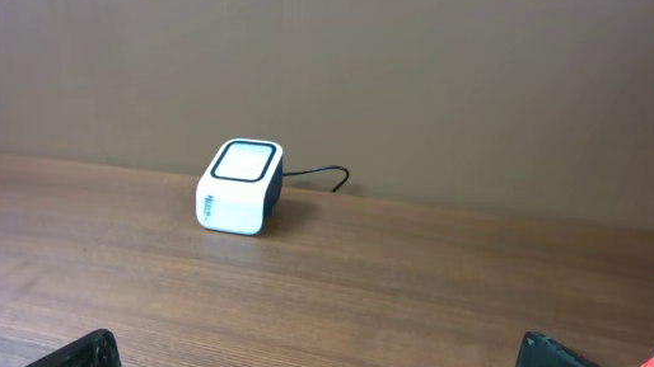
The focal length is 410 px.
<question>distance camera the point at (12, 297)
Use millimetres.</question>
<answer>Around 386 millimetres.</answer>
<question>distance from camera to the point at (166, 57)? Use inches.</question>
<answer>25.4 inches, roughly.</answer>
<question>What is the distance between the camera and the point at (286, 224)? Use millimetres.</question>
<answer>Depth: 549 millimetres.</answer>
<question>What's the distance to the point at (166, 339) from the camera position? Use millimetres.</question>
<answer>The depth is 346 millimetres.</answer>
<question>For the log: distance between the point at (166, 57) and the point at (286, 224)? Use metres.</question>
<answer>Roughly 0.333 metres in a straight line.</answer>
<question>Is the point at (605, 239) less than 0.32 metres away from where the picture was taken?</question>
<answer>Nope.</answer>
